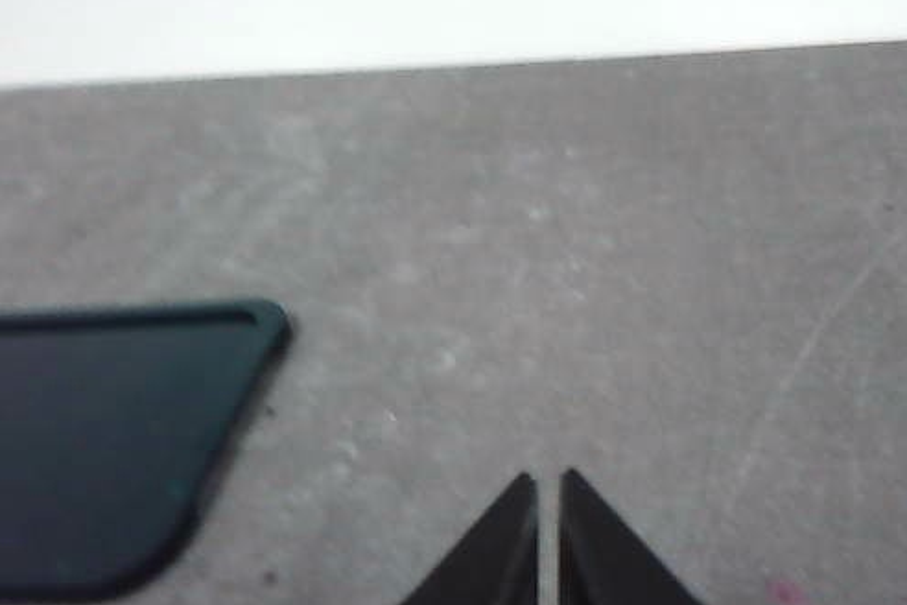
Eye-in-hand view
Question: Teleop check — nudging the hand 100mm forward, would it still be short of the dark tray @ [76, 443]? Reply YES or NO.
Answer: YES

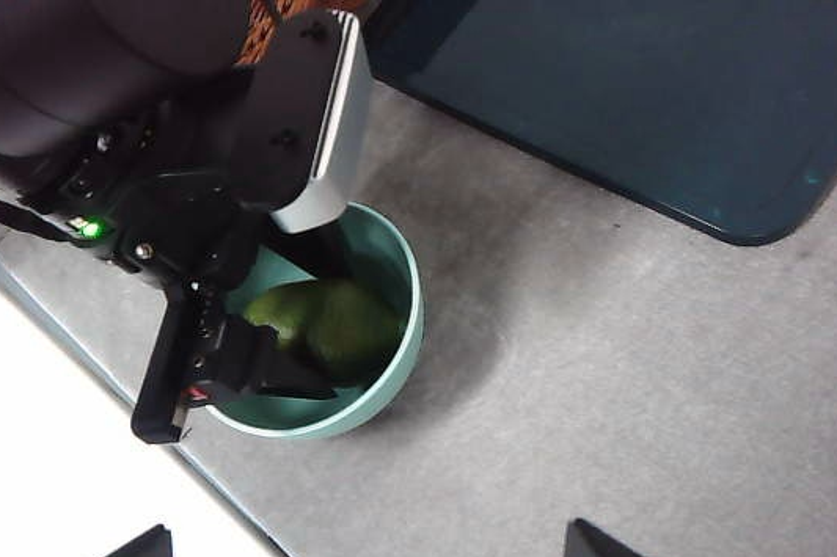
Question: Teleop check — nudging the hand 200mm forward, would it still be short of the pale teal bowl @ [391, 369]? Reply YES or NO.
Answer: NO

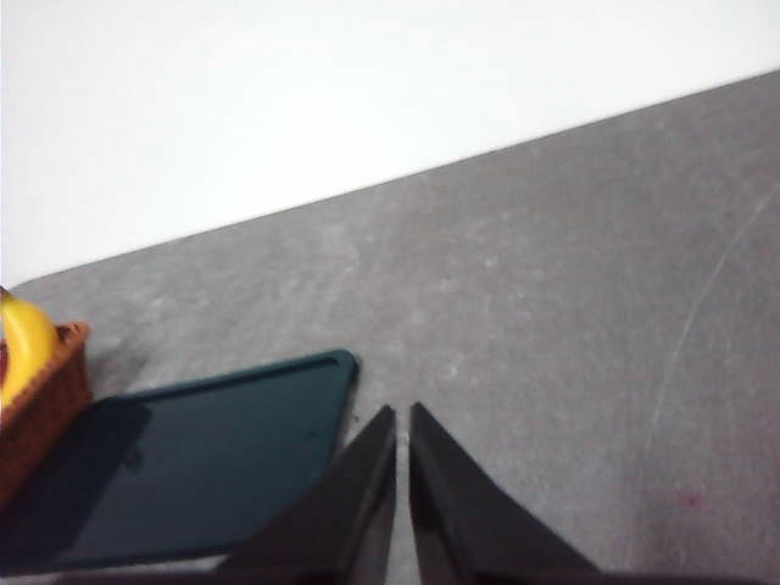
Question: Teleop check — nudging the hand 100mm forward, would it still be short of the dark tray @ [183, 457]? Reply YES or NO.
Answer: YES

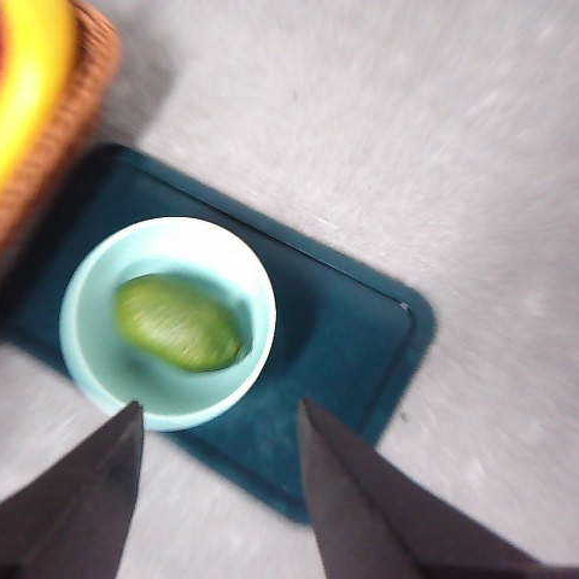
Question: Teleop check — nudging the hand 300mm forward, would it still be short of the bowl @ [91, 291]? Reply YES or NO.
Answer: NO

